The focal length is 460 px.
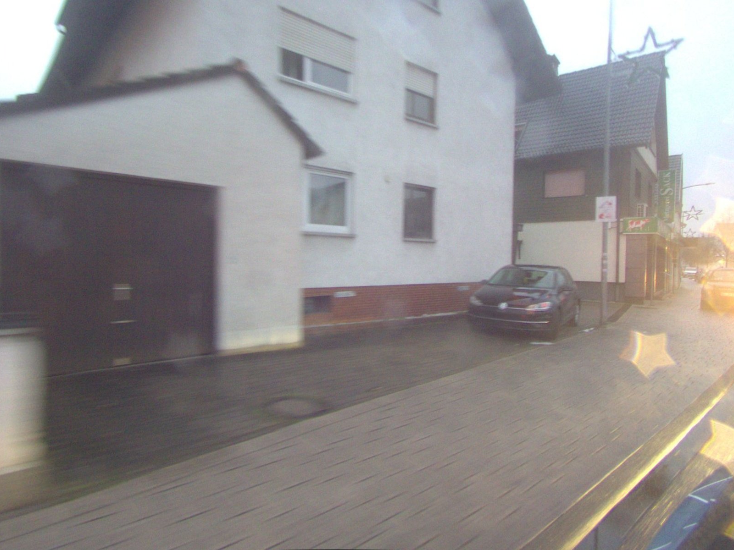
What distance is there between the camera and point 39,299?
4800 millimetres

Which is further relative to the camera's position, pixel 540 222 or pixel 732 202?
pixel 732 202

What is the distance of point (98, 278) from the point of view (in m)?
5.21

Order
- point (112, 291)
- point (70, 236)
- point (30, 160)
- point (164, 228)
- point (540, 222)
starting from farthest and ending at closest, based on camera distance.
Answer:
point (540, 222) > point (164, 228) > point (112, 291) > point (70, 236) > point (30, 160)

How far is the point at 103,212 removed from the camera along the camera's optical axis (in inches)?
205

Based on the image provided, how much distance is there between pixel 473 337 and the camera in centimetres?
873

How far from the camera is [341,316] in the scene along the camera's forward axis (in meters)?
9.63

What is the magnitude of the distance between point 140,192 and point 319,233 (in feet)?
13.5

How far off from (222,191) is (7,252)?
2591 mm

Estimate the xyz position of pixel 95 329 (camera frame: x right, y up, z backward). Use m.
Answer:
(-3.22, -0.62, -5.20)

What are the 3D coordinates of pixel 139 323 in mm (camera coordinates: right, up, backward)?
(-2843, -588, -5509)

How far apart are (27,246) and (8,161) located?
0.88 m

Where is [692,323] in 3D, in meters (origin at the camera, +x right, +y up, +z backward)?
(8.91, -1.27, -13.15)

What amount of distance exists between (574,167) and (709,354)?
14291 mm

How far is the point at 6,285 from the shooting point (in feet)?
15.0

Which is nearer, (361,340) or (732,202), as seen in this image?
(361,340)

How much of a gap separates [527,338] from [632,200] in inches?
545

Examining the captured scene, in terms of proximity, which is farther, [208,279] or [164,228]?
[208,279]

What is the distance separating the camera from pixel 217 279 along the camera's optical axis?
630 centimetres

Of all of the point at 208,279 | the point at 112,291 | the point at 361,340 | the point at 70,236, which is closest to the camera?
the point at 70,236

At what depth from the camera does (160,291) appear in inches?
225

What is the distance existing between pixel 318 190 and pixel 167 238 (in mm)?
4361

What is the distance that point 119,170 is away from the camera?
206 inches
